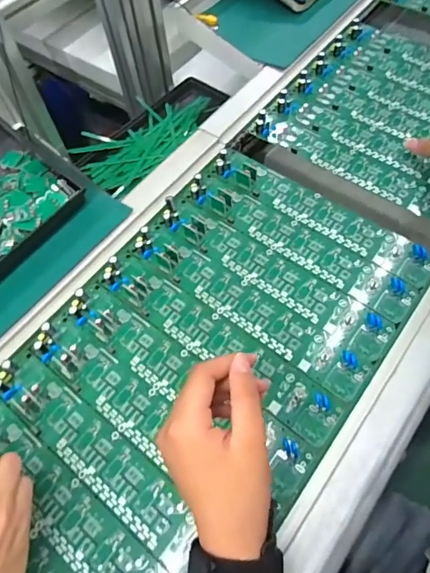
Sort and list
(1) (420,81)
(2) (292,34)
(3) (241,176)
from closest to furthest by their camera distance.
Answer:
(3) (241,176) → (1) (420,81) → (2) (292,34)

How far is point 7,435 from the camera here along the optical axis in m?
0.42

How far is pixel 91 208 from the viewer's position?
534 millimetres

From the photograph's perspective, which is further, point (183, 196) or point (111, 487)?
point (183, 196)

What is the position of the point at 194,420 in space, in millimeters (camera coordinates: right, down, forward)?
(-13, 81, 281)

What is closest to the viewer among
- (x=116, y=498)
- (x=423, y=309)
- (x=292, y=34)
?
(x=116, y=498)

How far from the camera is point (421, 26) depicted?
830 mm

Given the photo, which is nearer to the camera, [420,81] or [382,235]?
[382,235]

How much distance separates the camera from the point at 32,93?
57.3 centimetres

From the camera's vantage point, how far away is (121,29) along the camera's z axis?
2.357 ft

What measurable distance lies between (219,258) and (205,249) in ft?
0.06

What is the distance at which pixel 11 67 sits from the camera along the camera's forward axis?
528mm

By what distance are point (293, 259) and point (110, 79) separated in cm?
60.1

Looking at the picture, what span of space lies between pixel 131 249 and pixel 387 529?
15.55 inches

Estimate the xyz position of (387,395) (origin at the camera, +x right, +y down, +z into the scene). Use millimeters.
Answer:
(149, 94, 402)

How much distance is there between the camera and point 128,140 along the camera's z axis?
715 mm

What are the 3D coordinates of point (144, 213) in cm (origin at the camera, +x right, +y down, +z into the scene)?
(-8.2, -8.6, 52.6)

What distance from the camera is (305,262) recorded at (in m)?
0.49

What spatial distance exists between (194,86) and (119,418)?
59.0cm

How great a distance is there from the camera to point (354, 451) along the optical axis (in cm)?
37.7

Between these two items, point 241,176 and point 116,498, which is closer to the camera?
point 116,498

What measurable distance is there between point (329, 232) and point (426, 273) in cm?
10.8

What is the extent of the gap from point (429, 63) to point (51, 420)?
2.179 feet
